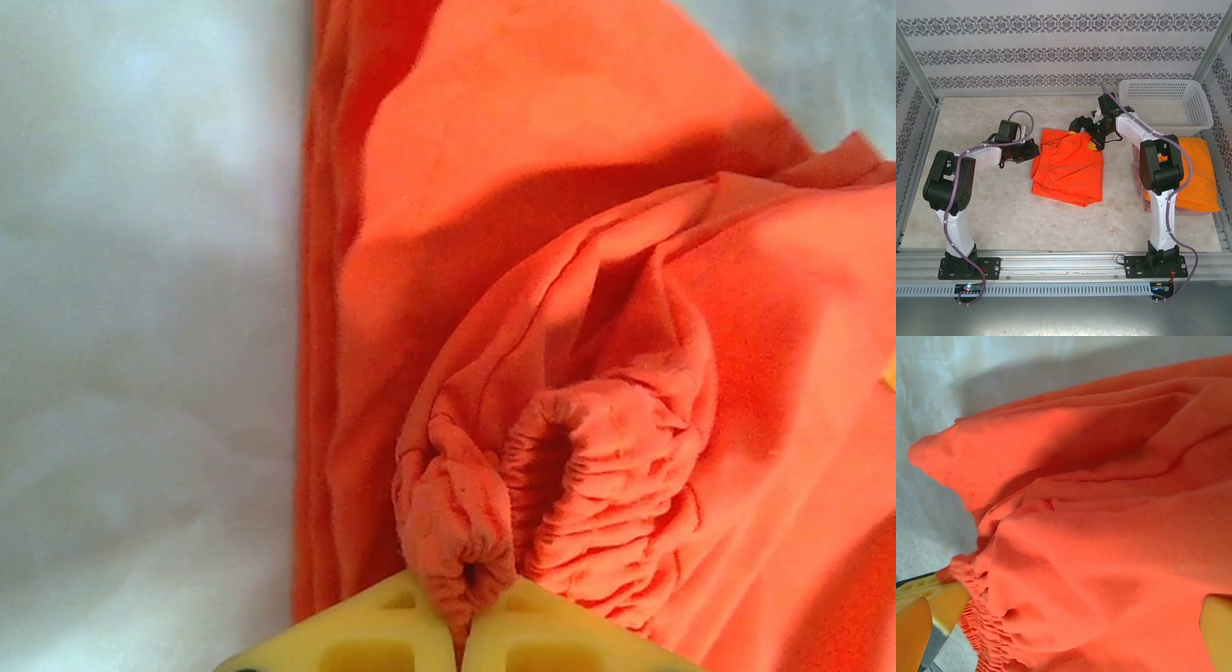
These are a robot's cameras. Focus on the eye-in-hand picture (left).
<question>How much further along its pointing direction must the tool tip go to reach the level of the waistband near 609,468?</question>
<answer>Approximately 0.015 m</answer>
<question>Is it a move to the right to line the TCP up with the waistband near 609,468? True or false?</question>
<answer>True</answer>
